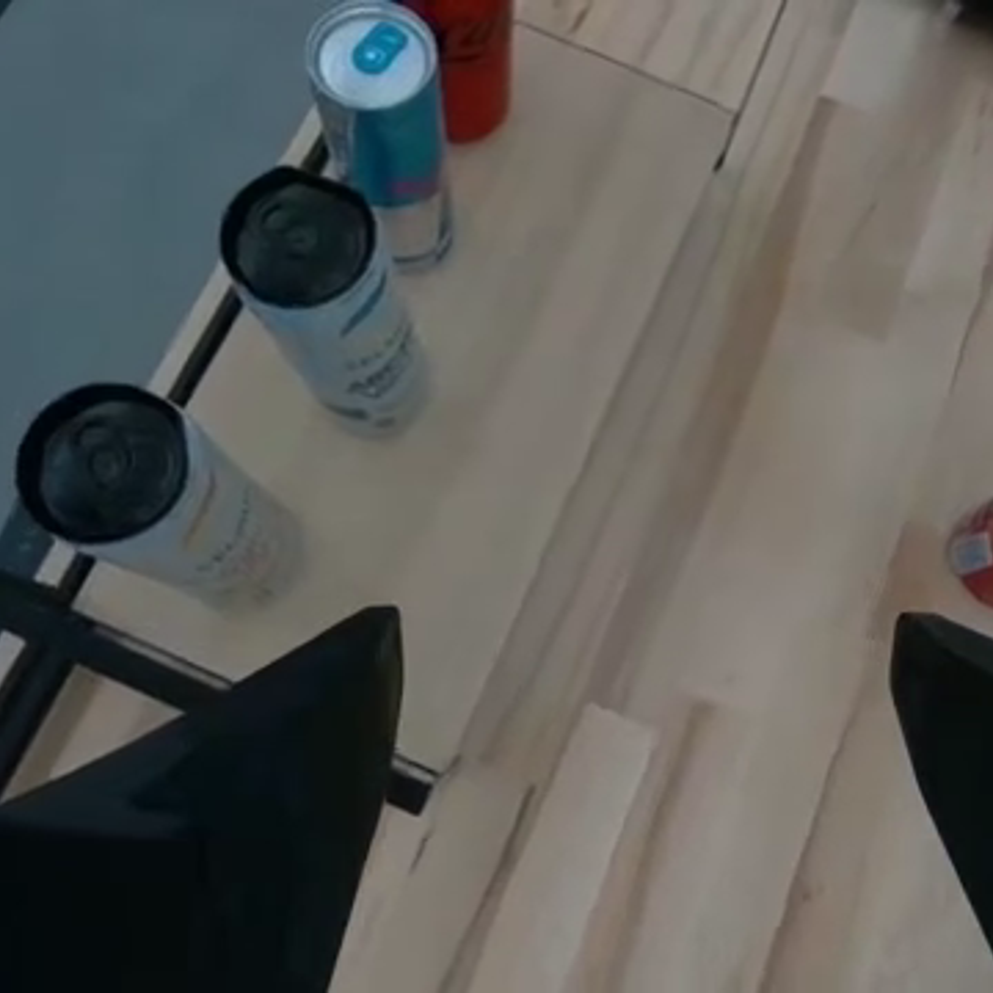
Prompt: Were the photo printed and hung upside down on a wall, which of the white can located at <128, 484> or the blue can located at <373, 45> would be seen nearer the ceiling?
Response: The white can

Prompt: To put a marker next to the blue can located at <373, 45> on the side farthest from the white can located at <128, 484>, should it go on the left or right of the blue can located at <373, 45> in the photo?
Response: Right

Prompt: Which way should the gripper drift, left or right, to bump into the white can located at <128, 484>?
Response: Left

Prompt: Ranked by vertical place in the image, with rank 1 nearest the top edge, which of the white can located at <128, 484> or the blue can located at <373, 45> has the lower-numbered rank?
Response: The blue can

